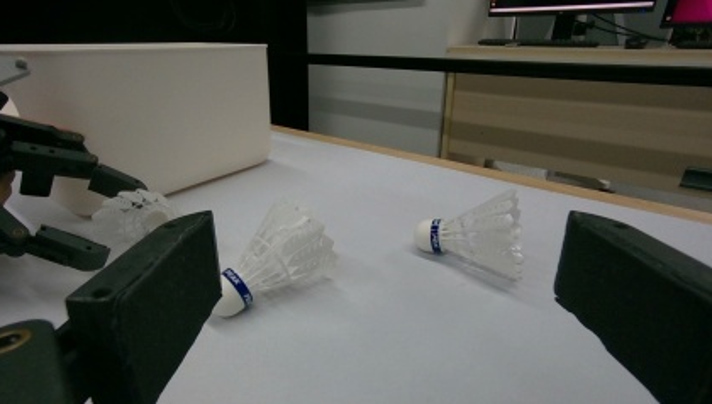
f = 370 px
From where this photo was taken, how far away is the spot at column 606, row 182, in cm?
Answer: Roughly 137.0 centimeters.
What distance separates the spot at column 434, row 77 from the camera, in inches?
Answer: I'd estimate 57.7 inches.
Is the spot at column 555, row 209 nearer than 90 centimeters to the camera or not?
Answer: Yep.
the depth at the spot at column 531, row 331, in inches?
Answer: About 8.4 inches from the camera.
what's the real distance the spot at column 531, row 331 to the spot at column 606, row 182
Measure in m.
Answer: Roughly 1.433 meters.
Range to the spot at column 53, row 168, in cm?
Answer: 25.9 centimeters from the camera.
